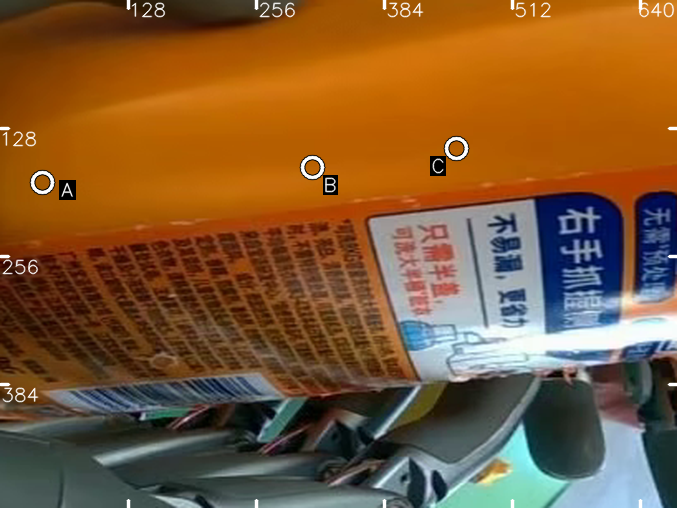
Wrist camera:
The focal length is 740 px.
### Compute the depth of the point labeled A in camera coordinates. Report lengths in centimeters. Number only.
9.8

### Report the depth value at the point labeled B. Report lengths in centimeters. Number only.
9.5

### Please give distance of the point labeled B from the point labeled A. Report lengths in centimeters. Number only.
3.6

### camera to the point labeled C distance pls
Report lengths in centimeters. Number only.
9.2

